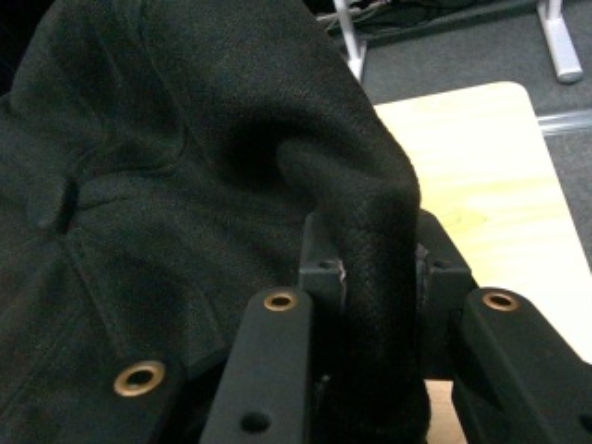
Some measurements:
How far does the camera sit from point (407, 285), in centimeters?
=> about 8.4 centimeters
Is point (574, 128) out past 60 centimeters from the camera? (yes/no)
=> yes
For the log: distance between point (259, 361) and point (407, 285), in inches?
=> about 1.5 inches
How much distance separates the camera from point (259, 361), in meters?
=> about 0.061 meters
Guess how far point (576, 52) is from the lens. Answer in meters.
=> about 1.273 meters
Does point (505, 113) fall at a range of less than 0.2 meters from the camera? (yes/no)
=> no
